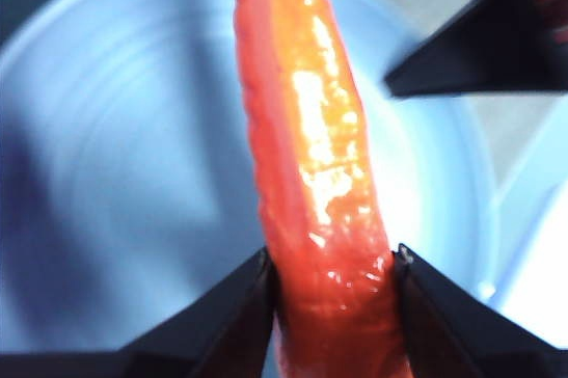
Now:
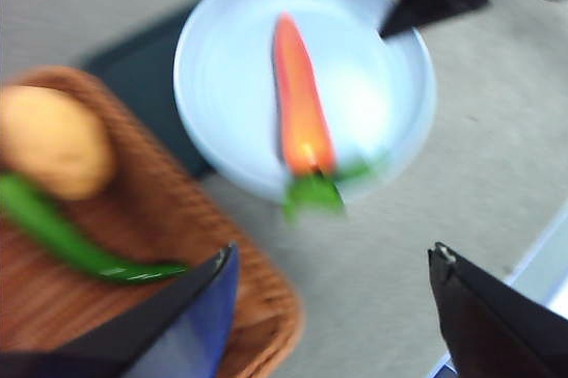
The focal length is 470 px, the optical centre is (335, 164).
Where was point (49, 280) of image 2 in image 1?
out of view
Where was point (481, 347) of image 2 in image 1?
on the gripper
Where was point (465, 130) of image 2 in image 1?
hidden
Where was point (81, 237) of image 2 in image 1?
out of view
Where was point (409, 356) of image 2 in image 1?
out of view
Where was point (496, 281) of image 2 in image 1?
on the gripper
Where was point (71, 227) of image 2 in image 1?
out of view
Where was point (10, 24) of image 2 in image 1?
out of view
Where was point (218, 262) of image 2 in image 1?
on the gripper
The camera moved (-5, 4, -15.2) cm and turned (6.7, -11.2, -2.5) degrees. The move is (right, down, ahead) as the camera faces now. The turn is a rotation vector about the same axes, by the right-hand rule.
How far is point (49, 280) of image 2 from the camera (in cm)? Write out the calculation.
Match in image 1: out of view, so can't triangulate
Depth ≈ 35.1 cm
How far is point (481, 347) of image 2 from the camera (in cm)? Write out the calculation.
Match in image 1: it moves with the camera, so can't triangulate
Depth ≈ 9.9 cm
